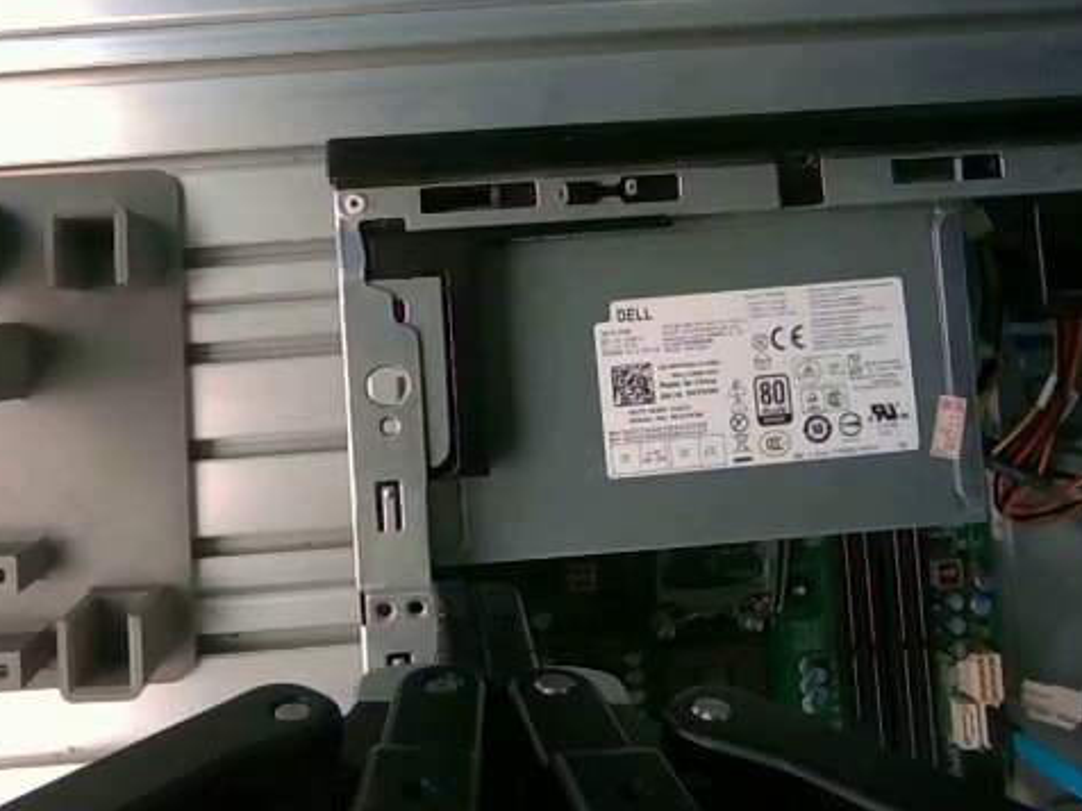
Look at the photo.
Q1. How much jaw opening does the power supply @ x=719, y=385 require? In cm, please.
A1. 7.9 cm.

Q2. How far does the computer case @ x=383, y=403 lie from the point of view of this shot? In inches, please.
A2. 8.0 in.

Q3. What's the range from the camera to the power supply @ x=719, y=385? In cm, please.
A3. 21.7 cm.

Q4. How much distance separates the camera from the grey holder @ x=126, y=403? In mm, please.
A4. 366 mm.

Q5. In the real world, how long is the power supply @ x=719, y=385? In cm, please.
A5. 12.1 cm.

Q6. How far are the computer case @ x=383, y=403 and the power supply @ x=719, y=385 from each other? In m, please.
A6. 0.082 m.

